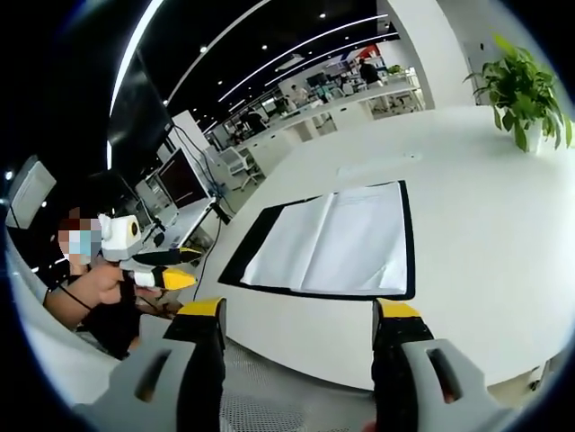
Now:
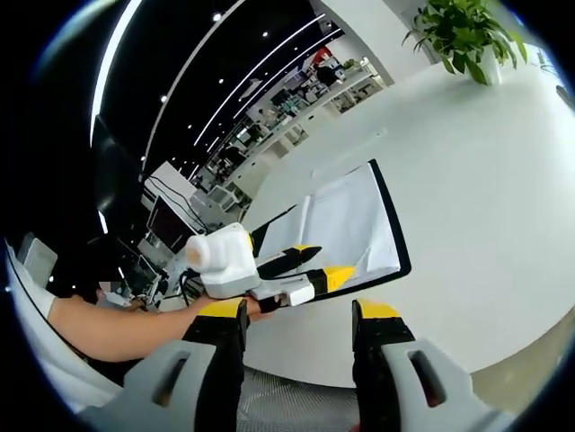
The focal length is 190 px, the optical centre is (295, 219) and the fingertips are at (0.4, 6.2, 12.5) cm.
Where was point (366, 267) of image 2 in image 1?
[379, 283]
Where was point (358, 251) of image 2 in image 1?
[373, 264]
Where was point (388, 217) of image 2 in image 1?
[406, 241]
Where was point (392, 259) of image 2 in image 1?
[401, 282]
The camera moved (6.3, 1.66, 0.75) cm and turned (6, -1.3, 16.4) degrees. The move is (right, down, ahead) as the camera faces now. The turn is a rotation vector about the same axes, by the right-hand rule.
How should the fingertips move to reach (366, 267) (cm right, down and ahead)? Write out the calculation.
Same point in image 1: (379, 283)
Lens distortion: too large to triangulate
Depth by eye: about 24.4 cm
Right of the camera: about 9.8 cm
Down from the camera: about 6.5 cm
Offset = (right, down, depth) - fingertips = (9.8, 6.5, 24.4) - (0.4, 6.2, 12.5) = (9.4, 0.3, 11.9) cm
If I closed now, would that point be between the fingertips? no
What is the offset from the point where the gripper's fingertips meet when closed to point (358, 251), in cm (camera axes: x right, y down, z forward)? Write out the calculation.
Same point in image 1: (373, 264)
Lens distortion: too large to triangulate
Depth by eye: about 27.7 cm
Right of the camera: about 9.6 cm
Down from the camera: about 4.8 cm
Offset = (right, down, depth) - fingertips = (9.6, 4.8, 27.7) - (0.4, 6.2, 12.5) = (9.2, -1.4, 15.2) cm
If I closed now, would that point be between the fingertips? no
